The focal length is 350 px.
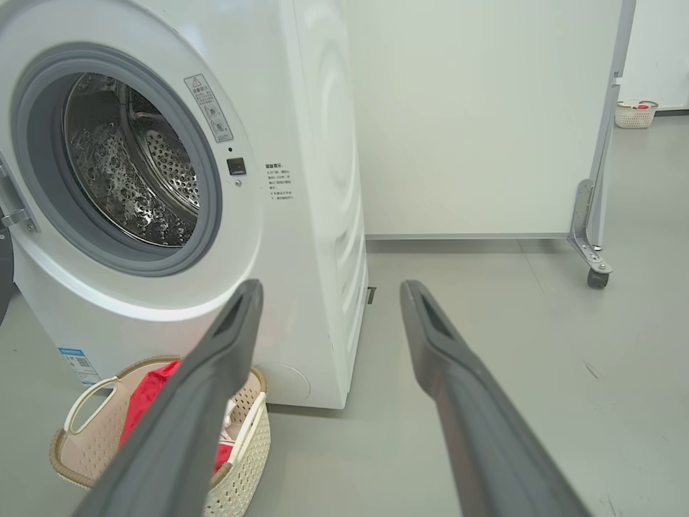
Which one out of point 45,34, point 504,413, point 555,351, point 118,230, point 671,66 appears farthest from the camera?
point 671,66

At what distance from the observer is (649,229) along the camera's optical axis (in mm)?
1154

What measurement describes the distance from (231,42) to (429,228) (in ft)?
2.67

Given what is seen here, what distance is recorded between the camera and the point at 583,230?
40.30 inches

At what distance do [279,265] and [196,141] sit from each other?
7.32 inches

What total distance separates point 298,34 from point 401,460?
611 mm

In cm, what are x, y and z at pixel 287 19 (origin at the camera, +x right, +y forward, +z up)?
(-6.1, 37.4, 24.8)

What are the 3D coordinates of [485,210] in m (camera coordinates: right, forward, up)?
(0.391, 1.039, 0.137)

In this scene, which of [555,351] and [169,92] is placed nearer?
[169,92]

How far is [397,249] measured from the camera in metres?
1.22

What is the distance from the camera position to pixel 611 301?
85.8 centimetres

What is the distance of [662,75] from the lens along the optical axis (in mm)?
2623

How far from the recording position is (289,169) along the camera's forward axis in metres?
0.42

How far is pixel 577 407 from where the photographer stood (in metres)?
0.62

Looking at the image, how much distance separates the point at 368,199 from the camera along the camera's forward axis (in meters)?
1.07

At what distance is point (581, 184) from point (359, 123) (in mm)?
608

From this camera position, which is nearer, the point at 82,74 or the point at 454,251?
the point at 82,74

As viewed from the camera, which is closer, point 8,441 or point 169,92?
point 169,92

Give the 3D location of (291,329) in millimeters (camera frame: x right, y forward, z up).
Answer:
(-86, 532, -108)

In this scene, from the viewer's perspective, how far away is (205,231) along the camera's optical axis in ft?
1.59

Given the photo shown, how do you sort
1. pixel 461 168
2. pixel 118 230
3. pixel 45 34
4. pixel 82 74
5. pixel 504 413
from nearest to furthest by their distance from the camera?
pixel 504 413 < pixel 45 34 < pixel 82 74 < pixel 118 230 < pixel 461 168

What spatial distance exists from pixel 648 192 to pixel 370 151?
3.817ft

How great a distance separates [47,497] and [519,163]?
1.24 metres
